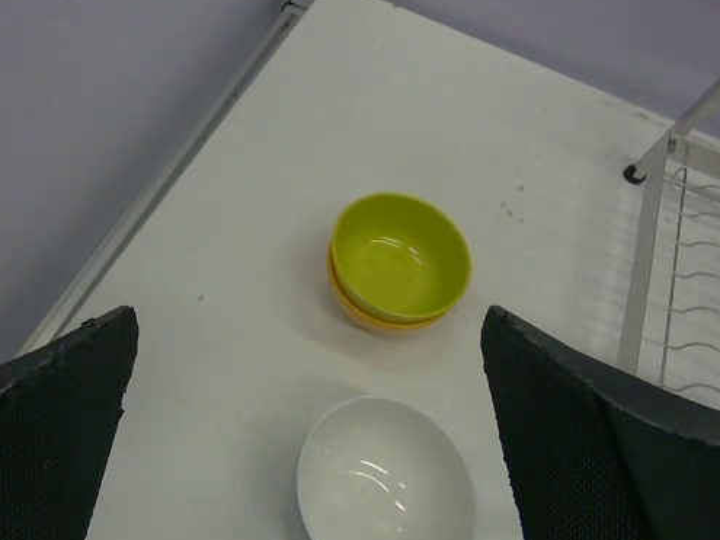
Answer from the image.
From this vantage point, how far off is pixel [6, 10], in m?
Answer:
Approximately 0.311 m.
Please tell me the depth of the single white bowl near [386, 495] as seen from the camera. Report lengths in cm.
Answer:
Roughly 42.7 cm from the viewpoint.
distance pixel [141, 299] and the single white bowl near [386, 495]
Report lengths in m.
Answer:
Just about 0.249 m.
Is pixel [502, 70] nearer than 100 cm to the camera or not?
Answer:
yes
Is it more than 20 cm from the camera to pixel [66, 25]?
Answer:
yes
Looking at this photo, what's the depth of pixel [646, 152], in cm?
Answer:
62.0 cm or so.
